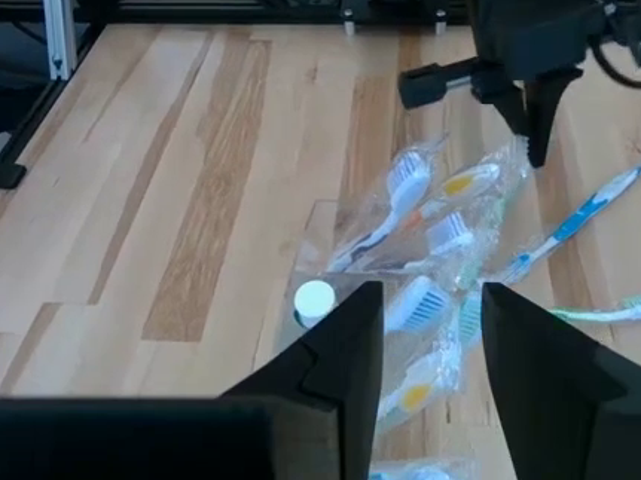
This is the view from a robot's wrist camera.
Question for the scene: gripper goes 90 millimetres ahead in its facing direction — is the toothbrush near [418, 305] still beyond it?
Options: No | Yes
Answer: No
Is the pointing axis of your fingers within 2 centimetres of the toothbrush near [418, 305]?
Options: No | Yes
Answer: No
